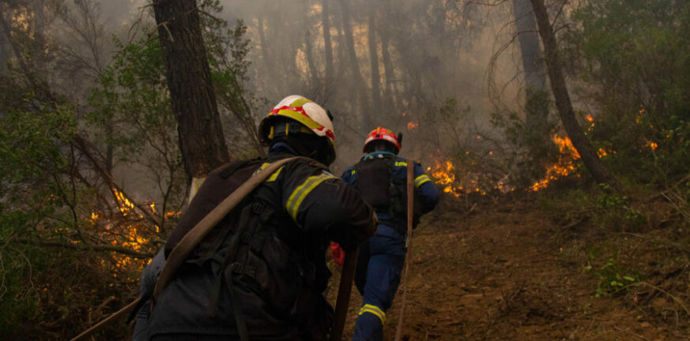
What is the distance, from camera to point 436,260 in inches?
291

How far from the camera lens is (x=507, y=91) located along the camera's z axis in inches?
942

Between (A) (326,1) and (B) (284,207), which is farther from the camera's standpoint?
(A) (326,1)

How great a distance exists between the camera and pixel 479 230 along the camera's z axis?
29.2 feet

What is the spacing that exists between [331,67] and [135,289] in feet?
106

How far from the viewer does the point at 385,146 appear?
14.9 ft

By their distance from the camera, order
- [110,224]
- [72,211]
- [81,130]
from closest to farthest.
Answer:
[72,211]
[110,224]
[81,130]

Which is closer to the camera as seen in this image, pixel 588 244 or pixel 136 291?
pixel 136 291

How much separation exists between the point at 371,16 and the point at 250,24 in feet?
58.3

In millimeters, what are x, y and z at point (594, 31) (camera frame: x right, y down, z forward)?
(5512, -3079, 9602)

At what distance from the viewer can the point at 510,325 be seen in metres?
4.10

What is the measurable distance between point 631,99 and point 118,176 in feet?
83.3

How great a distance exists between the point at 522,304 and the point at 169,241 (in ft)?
12.4

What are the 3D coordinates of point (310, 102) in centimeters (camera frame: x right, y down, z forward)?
(-21, -40, 257)

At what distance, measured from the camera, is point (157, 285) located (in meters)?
1.91

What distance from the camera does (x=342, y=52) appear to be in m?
41.9

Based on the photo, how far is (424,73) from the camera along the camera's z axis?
31.9 metres

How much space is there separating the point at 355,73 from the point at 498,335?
3266 centimetres

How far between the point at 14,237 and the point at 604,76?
1020 cm

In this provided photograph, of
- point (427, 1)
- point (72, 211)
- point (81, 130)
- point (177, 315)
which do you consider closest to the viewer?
point (177, 315)

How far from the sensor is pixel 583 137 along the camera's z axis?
7629 mm

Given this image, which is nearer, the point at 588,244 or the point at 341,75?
the point at 588,244

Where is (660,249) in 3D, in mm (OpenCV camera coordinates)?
(3500, 882, 4828)
